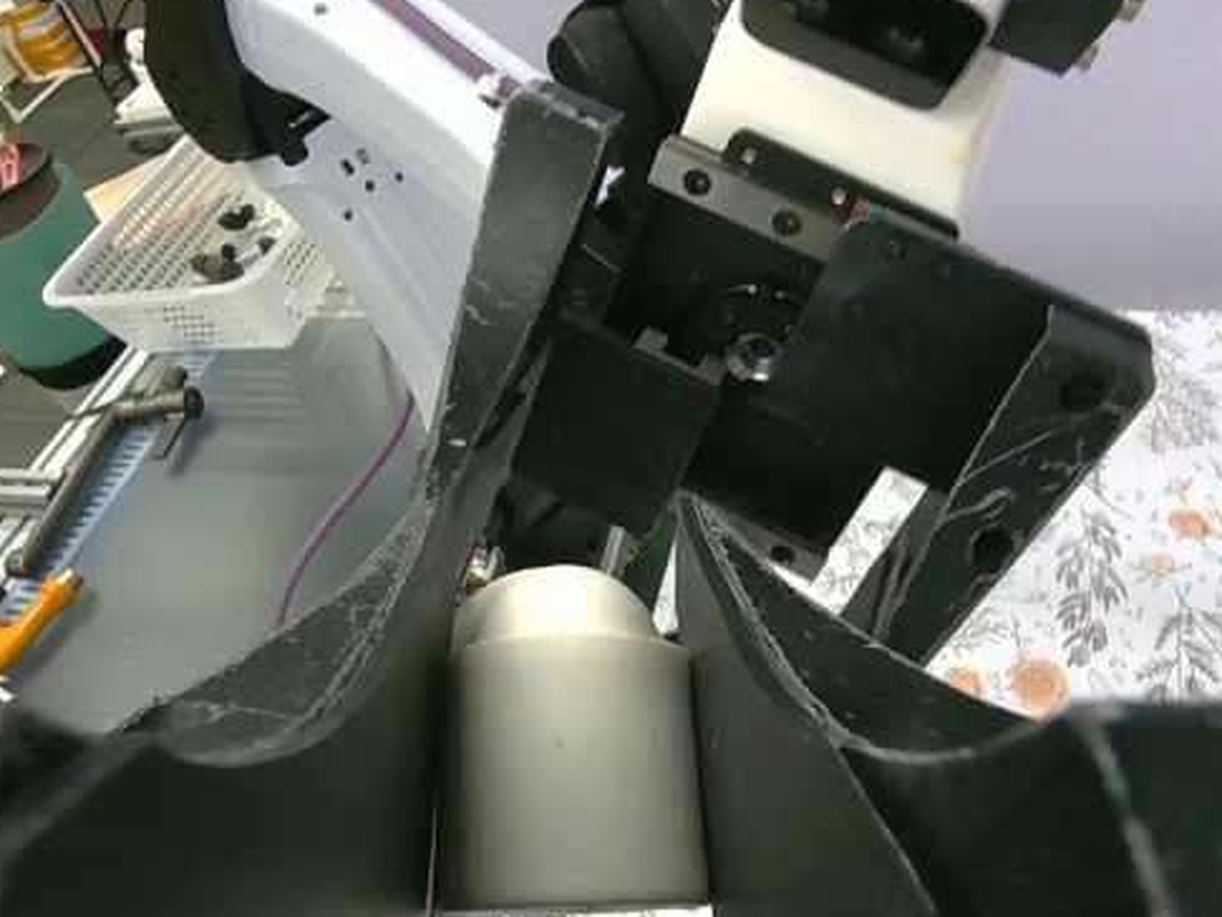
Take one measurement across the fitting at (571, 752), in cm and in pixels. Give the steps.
Actual size: about 4.1 cm
Edges: (571, 565), (571, 910)
Size in the image = 910 - 565 = 345 px
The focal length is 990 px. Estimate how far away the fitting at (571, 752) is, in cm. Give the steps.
Distance = focal length * actual size / size in the image = 990 * 4.1 / 345 = 11.8 cm
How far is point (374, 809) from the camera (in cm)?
7.7
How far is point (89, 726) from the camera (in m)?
0.681
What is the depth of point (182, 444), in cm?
87.8
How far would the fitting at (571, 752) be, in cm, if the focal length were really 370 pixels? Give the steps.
Distance = focal length * actual size / size in the image = 370 * 4.1 / 345 = 4.4 cm
